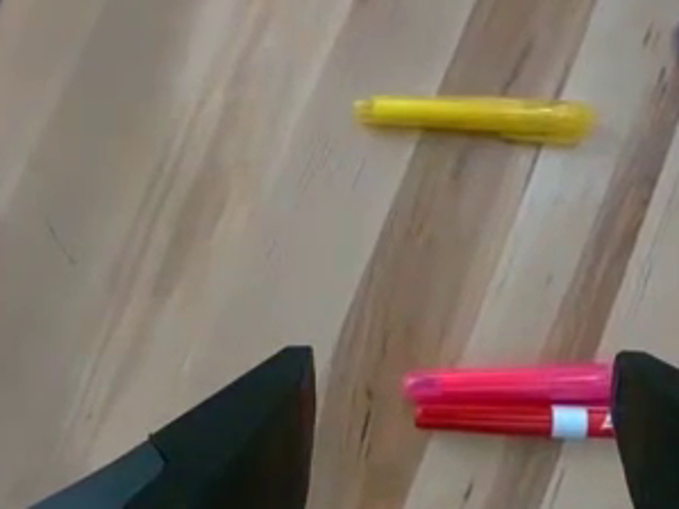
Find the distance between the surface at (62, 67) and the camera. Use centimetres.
The surface at (62, 67) sits about 29.5 cm away.
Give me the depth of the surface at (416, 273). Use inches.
Around 10.5 in.
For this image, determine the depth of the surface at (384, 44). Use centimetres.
About 28.2 cm.
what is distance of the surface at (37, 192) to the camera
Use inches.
About 11.4 in from the camera.
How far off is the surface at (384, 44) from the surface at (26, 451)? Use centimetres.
Around 19.9 cm, point to point.
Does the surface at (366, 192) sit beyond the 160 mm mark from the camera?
Yep
